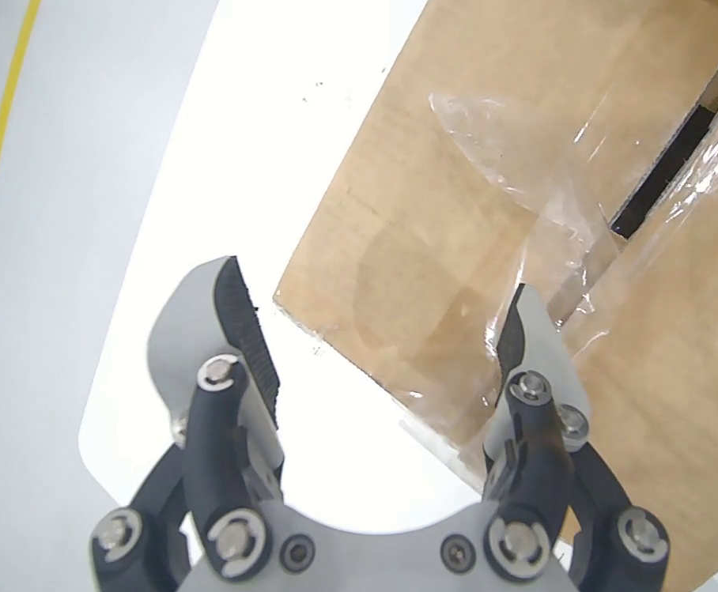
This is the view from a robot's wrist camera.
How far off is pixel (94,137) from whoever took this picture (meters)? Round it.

1.40 meters.

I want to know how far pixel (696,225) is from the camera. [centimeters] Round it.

13 centimeters.

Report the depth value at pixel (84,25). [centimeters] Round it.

137 centimeters.

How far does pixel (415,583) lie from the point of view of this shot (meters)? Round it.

0.05 meters.

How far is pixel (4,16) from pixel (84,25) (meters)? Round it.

0.62 meters.

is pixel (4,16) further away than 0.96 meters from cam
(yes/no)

Yes.

